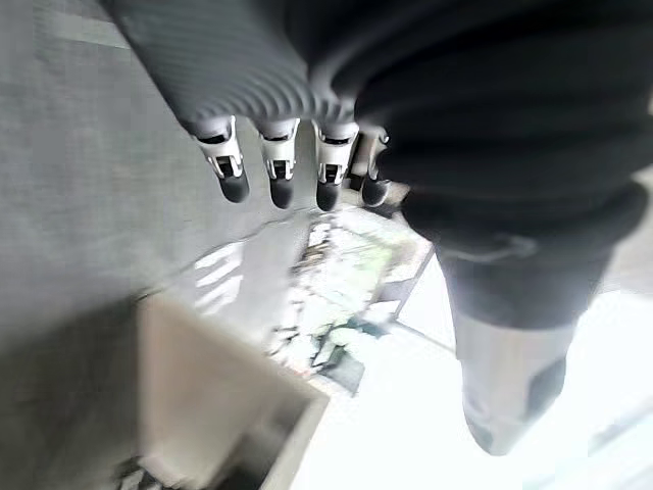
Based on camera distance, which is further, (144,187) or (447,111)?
(144,187)

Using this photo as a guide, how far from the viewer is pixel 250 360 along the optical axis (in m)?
0.98

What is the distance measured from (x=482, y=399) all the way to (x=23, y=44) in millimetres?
869

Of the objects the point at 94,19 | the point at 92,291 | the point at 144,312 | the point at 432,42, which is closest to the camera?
the point at 432,42

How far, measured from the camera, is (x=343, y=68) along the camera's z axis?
63 mm

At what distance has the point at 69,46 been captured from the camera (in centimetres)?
62.0

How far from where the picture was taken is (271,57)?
68 millimetres

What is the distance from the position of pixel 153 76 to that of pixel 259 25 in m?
0.05

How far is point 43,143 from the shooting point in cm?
65.7

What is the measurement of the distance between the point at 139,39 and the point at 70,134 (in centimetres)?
85.4

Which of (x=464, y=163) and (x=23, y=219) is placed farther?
(x=23, y=219)

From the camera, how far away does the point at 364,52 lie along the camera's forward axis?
56 millimetres

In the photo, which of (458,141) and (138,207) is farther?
(138,207)

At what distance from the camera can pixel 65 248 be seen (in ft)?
2.63

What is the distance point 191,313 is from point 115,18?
3.531 ft

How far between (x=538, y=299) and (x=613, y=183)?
2.4 centimetres

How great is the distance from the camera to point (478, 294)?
68 mm

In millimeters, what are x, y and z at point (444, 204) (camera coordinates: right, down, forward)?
(22, -11, 63)

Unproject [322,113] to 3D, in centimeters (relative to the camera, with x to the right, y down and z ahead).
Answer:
(-0.3, -4.1, 8.8)

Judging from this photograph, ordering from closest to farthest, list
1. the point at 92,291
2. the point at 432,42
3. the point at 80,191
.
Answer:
the point at 432,42, the point at 80,191, the point at 92,291

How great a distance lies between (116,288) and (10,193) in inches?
17.03

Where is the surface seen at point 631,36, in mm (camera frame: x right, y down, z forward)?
(40, -30, 41)

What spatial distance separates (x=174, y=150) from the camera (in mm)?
984
